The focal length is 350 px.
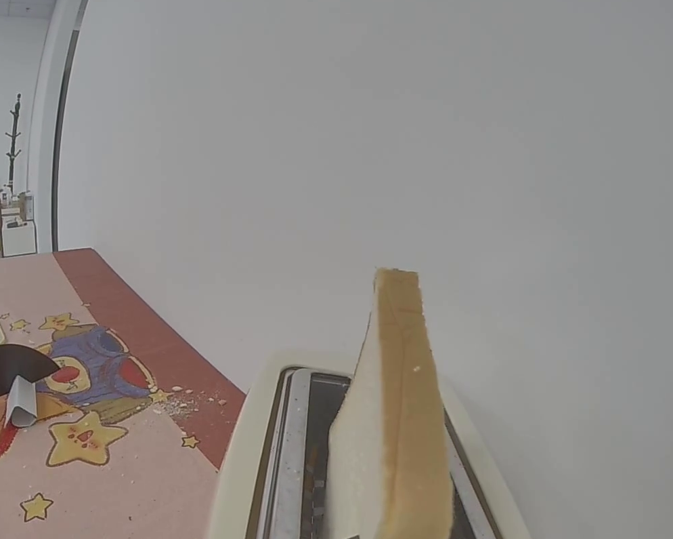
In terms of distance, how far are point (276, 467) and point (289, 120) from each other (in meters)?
0.307

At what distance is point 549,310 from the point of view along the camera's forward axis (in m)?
0.185

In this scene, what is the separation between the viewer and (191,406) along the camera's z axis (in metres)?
0.371

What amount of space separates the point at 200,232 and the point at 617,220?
443 millimetres

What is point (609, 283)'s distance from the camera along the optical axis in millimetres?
162

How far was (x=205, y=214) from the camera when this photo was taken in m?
0.448

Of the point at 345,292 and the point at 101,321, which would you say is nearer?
the point at 345,292

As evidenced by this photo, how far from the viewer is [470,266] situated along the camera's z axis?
220mm

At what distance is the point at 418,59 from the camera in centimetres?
24.4

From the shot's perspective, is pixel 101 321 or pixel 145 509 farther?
pixel 101 321

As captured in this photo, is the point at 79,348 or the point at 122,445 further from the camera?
the point at 79,348

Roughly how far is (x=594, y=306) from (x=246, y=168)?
0.350 m

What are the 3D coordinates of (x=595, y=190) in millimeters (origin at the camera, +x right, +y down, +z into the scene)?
(142, -52, 169)

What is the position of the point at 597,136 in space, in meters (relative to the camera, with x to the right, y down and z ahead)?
(0.143, -0.084, 0.167)

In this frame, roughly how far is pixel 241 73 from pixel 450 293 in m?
0.350

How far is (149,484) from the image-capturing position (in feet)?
0.833

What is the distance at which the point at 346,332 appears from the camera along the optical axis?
293 millimetres

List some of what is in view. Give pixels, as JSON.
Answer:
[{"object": "bread", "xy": [399, 424]}]
